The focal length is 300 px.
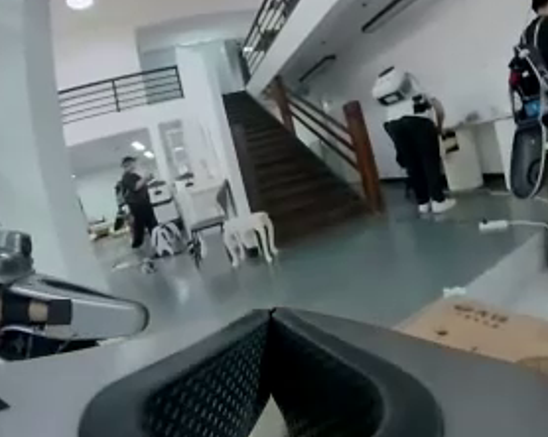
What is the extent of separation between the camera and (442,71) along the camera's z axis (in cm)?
301.2

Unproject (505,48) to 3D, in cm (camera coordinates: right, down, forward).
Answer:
(236.0, -161.6, 221.4)

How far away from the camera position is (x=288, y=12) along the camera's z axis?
148.38 inches

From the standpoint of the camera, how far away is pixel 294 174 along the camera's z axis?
3.836 meters

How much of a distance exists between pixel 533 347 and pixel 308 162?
346.7 centimetres

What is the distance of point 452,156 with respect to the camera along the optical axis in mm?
2936

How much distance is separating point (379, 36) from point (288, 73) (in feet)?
6.190

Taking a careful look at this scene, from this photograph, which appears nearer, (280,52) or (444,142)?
(444,142)

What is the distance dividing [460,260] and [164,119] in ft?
19.159

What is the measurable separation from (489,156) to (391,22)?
7.310 feet

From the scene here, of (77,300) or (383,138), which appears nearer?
(77,300)

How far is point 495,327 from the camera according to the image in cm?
95.0

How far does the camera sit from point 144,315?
236mm

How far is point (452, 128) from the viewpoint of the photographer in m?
2.842

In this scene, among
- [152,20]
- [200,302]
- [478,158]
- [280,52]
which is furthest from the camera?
[152,20]

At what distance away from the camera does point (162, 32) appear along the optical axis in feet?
18.549

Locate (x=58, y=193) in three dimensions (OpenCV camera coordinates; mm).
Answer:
(-656, -52, 800)

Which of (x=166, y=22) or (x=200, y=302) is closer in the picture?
(x=200, y=302)

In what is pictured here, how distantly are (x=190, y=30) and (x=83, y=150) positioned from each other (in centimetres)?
366.9

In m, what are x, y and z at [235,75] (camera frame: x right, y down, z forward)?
(-0.932, -3.338, 6.456)

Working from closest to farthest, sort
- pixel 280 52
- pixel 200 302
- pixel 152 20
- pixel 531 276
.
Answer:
1. pixel 531 276
2. pixel 200 302
3. pixel 280 52
4. pixel 152 20

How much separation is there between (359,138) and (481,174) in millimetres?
1480

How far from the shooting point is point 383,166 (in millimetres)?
4683
